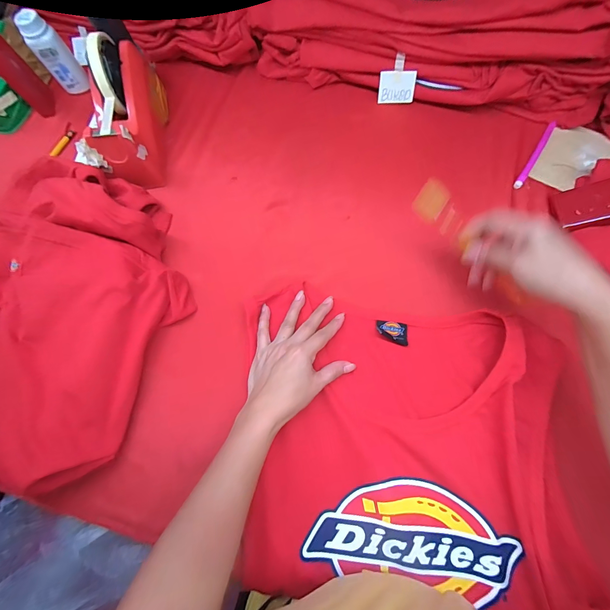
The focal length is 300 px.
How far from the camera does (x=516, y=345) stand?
345 mm

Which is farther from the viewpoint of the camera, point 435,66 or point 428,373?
point 435,66

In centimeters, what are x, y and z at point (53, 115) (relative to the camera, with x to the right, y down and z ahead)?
(-41.7, -31.4, 49.6)

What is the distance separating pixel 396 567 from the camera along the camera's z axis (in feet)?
1.048

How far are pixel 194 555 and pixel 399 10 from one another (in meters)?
0.668

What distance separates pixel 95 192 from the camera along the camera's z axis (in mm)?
370

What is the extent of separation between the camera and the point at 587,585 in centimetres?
30.4

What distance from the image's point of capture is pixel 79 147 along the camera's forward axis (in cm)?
37.2

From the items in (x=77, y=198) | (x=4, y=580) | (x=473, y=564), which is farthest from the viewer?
(x=4, y=580)

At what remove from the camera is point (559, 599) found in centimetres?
29.6

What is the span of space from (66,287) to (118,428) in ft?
0.603

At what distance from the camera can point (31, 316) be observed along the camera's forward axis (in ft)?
1.190

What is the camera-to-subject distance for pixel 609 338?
24.8 cm

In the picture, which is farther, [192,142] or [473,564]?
[192,142]

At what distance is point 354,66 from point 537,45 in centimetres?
23.8

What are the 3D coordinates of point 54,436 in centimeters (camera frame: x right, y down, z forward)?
(-27.3, 14.4, 32.7)

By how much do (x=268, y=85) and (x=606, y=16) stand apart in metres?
0.438

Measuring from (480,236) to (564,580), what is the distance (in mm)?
358

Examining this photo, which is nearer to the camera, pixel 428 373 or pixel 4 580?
pixel 428 373

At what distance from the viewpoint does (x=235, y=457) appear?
292 mm

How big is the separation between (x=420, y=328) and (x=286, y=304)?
0.174 m

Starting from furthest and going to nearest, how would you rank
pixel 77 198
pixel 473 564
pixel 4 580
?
1. pixel 4 580
2. pixel 77 198
3. pixel 473 564

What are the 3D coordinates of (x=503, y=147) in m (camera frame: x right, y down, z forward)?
(0.300, -0.238, 0.452)
